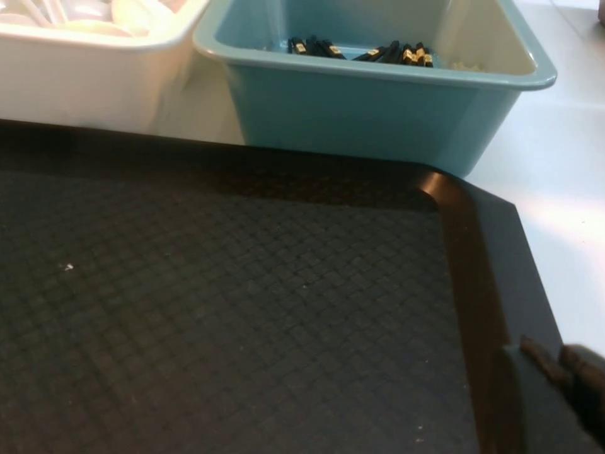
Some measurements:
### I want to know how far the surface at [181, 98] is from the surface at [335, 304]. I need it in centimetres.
approximately 26.9 cm

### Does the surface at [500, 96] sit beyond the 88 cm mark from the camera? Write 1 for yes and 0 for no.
0

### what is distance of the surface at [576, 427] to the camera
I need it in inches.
approximately 3.7 in

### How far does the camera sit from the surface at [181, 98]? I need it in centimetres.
approximately 49.2 cm

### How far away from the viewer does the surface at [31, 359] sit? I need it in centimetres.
approximately 27.1 cm

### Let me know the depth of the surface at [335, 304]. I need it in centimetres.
approximately 30.3 cm

